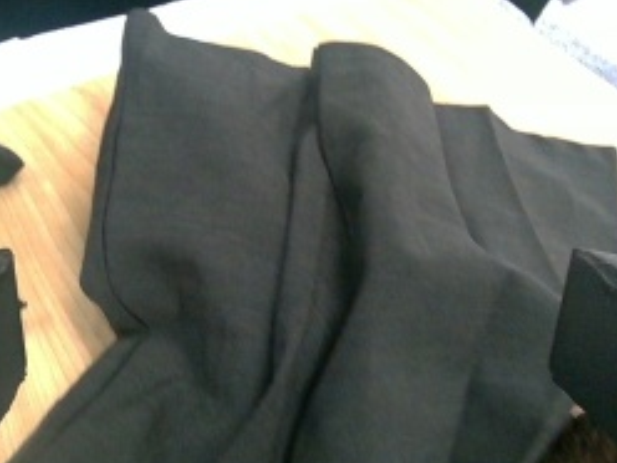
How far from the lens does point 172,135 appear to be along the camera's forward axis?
0.238m

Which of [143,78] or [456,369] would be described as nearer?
[456,369]

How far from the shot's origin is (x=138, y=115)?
0.812 feet

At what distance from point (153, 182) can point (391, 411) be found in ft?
0.434

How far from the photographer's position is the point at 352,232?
212 millimetres

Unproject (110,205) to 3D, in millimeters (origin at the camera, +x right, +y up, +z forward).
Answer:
(-87, 12, 229)

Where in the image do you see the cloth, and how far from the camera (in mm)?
(297,260), 203 mm

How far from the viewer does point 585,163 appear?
31.4 cm

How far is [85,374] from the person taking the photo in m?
0.215

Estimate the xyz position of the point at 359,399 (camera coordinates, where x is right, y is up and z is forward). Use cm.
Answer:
(1.6, -5.6, 18.3)

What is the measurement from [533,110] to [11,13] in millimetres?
1015

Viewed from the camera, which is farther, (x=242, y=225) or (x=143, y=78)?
(x=143, y=78)

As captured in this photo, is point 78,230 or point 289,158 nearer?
point 289,158

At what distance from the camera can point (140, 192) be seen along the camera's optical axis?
0.228m

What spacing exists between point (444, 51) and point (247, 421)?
360 mm

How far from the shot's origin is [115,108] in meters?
0.259

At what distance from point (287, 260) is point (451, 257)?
59 mm

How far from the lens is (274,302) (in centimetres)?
19.8
